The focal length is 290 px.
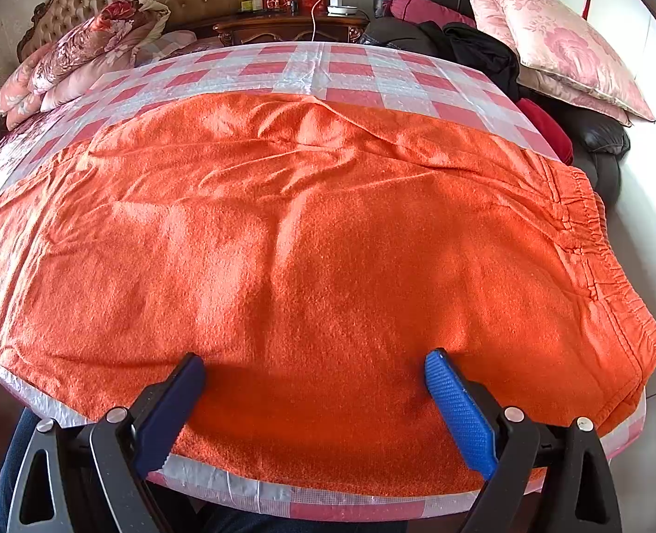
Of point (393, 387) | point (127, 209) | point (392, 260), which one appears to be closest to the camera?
point (393, 387)

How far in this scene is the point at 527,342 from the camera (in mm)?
107

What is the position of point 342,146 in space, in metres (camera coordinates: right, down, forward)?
(0.010, -0.077, 0.173)

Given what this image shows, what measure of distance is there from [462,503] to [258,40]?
1252 mm

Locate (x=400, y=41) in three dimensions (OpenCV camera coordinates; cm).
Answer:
(17.6, -53.0, 50.2)

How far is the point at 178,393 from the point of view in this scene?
0.08m

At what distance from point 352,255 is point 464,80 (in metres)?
0.41

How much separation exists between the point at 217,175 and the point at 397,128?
0.397 ft

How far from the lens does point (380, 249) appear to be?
131 mm

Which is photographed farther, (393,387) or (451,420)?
(393,387)

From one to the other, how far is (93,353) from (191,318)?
0.06 m

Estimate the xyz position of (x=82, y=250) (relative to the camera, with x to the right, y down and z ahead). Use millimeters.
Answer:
(-160, -13, 137)

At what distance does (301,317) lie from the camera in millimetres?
115

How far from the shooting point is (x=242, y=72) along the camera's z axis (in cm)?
30.0

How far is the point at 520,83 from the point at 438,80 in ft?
1.55

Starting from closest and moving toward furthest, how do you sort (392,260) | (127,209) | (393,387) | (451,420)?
(451,420) < (393,387) < (392,260) < (127,209)

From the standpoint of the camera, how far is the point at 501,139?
16.6 cm

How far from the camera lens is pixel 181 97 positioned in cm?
26.3

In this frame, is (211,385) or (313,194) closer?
(211,385)

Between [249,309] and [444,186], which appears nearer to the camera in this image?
[249,309]

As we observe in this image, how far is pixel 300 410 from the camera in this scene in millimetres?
97

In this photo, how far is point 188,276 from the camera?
5.03 inches

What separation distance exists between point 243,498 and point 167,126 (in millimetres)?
254
